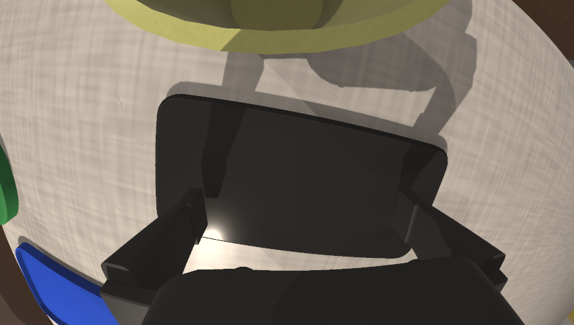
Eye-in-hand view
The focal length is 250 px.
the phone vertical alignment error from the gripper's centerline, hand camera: up 0.5 in
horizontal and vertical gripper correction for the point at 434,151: right 2.9 in, then up 1.0 in
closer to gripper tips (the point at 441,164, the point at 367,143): the point at 367,143
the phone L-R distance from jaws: left 0.2 in
